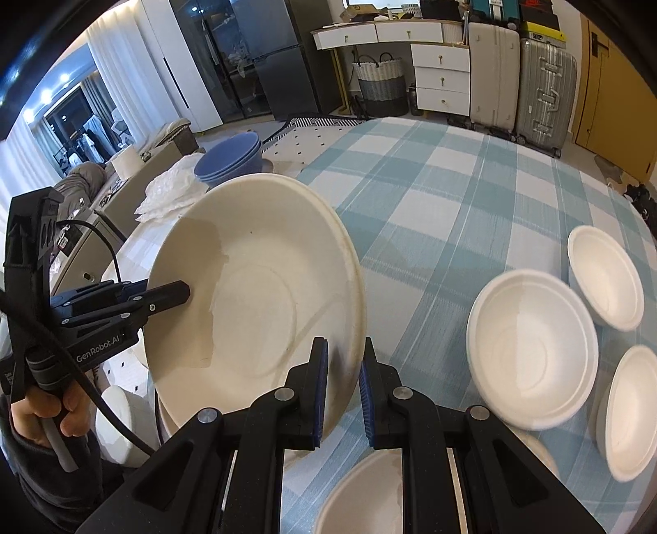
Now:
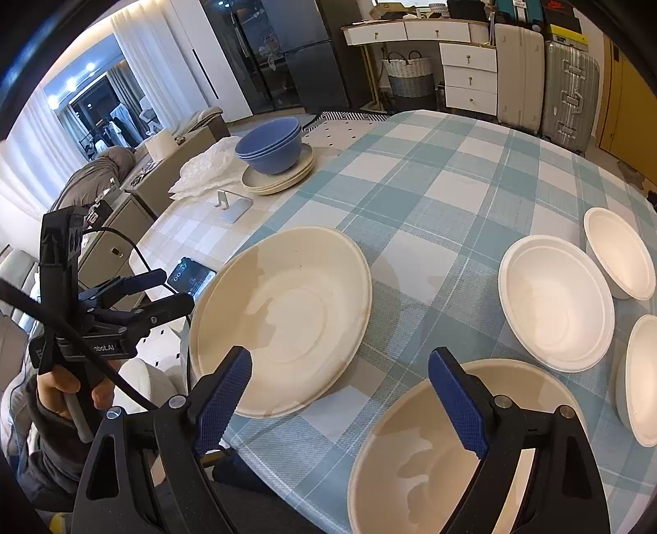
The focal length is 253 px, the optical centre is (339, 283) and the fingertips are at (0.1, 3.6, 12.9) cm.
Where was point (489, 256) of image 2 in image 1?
[459, 293]
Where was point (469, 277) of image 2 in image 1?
[436, 319]
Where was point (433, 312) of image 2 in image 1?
[395, 363]
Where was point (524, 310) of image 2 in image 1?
[497, 358]
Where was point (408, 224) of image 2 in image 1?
[369, 258]
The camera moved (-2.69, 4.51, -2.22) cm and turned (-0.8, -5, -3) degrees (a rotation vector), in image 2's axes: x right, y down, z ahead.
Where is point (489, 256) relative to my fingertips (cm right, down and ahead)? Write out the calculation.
Match in image 1: (459, 293)
Lens distortion: too large to triangulate
Depth by eye ≈ 25.6 cm
Right of the camera ≈ 17.4 cm
Down from the camera ≈ -3.1 cm
Offset = (right, down, depth) − fingertips = (17.4, -3.1, 25.6) − (0.1, 3.6, 12.9) = (17.3, -6.7, 12.7) cm
If I closed now, would that point be between the fingertips? no
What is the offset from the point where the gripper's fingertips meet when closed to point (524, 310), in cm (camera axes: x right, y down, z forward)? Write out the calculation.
Match in image 1: (497, 358)
Lens distortion: too large to triangulate
Depth by eye ≈ 20.3 cm
Right of the camera ≈ 18.5 cm
Down from the camera ≈ 2.7 cm
Offset = (right, down, depth) − fingertips = (18.5, 2.7, 20.3) − (0.1, 3.6, 12.9) = (18.4, -0.9, 7.4) cm
If I closed now, would that point be between the fingertips? no
